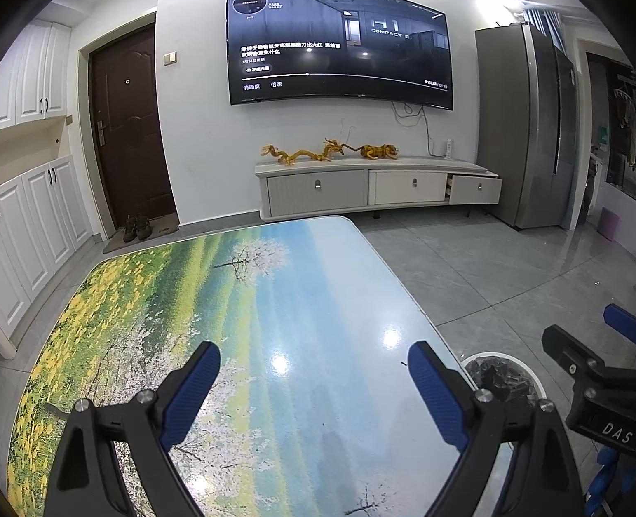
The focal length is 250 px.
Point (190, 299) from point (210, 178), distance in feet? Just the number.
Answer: 4.6
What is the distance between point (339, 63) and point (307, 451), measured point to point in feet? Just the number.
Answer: 5.6
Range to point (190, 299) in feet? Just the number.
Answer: 1.0
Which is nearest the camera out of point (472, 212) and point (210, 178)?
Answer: point (210, 178)
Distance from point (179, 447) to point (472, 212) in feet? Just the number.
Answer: 7.5
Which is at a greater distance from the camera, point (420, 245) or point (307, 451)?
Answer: point (420, 245)
